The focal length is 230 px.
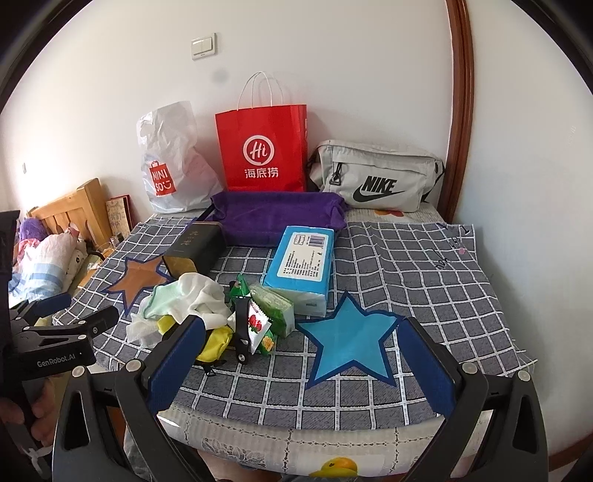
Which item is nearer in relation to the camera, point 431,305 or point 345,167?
point 431,305

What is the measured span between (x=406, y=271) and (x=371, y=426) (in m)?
0.279

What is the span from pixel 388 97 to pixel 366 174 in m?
0.279

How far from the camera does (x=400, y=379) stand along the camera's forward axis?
0.239 m

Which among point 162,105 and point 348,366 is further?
point 162,105

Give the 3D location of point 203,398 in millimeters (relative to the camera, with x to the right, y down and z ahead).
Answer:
(-123, 182, 224)

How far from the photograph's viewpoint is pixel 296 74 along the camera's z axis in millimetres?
514

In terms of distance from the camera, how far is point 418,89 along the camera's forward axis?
0.498 meters

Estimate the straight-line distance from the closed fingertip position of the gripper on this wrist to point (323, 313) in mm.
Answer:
206

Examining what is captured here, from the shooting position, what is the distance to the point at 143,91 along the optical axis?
0.515 metres

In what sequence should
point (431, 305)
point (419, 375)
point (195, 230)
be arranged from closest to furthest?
point (419, 375)
point (431, 305)
point (195, 230)

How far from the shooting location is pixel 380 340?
0.933ft

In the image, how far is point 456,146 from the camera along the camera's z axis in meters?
0.553

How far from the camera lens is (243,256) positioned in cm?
45.0

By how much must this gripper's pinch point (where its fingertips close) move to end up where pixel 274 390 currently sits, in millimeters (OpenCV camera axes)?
(-34, 131, 111)

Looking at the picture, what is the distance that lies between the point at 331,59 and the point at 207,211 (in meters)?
0.560

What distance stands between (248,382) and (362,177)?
51.8cm

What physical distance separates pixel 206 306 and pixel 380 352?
24.3 centimetres

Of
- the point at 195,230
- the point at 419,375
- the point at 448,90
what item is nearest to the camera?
the point at 419,375

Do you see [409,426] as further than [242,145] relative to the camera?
No

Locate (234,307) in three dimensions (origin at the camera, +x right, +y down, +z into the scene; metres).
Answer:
(-0.098, 0.080, 0.317)

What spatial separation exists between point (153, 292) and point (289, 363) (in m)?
0.242

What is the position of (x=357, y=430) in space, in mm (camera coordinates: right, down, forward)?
(63, 202, 195)

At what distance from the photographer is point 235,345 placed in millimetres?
278

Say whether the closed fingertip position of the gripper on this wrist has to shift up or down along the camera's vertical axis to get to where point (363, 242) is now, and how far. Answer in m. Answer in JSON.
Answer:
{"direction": "up", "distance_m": 0.058}

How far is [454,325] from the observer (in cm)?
28.9

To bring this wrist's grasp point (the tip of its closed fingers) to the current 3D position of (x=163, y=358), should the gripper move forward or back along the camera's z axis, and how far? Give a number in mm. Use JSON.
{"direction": "back", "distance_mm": 62}
